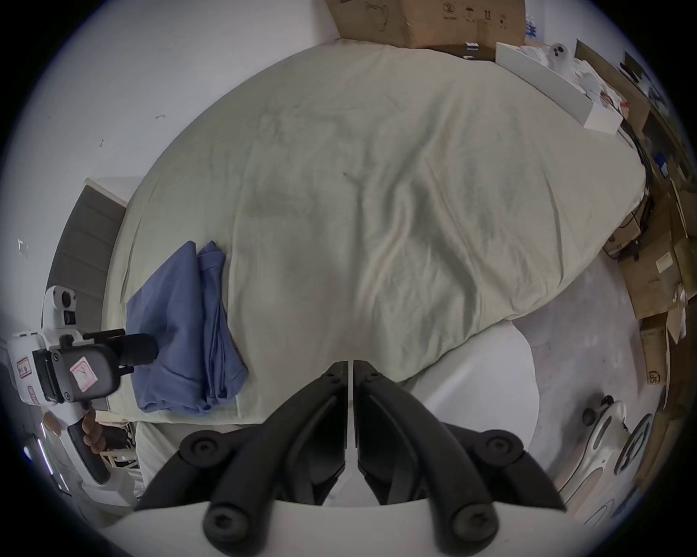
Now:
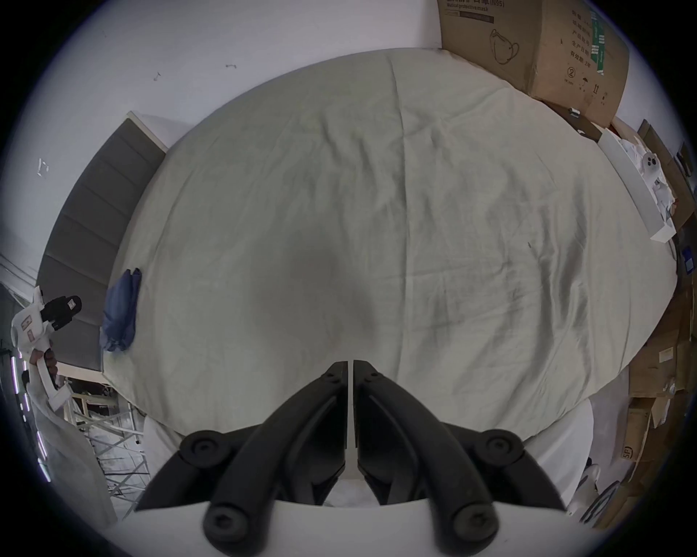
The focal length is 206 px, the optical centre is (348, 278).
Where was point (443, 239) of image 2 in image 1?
[261, 208]
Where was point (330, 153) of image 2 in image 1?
[209, 175]
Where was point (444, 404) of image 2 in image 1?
[266, 345]
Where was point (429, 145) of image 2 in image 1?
[271, 137]
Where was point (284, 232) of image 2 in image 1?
[181, 245]
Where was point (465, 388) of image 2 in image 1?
[281, 328]
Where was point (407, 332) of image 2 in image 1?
[234, 288]
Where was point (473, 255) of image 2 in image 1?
[282, 210]
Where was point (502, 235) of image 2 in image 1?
[312, 181]
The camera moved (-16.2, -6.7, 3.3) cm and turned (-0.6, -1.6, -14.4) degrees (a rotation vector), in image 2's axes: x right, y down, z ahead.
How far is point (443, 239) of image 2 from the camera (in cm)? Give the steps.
Same point in image 1: (261, 208)
Lens distortion: too large to triangulate
Depth ≈ 18.4 cm
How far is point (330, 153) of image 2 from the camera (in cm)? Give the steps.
Same point in image 1: (209, 175)
Lens distortion: too large to triangulate
Depth ≈ 25.8 cm
